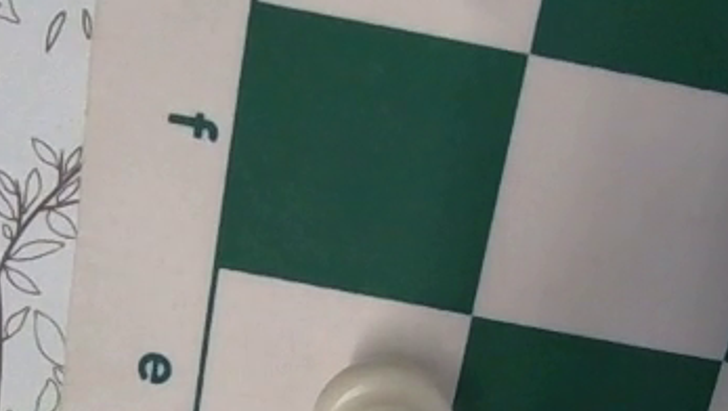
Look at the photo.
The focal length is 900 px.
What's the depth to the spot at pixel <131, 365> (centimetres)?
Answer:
13.2 centimetres
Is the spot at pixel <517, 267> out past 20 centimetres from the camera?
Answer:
no
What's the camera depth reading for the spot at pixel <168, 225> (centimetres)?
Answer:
12.6 centimetres
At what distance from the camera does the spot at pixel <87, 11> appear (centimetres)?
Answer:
12.1 centimetres
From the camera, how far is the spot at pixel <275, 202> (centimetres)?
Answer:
12.5 centimetres
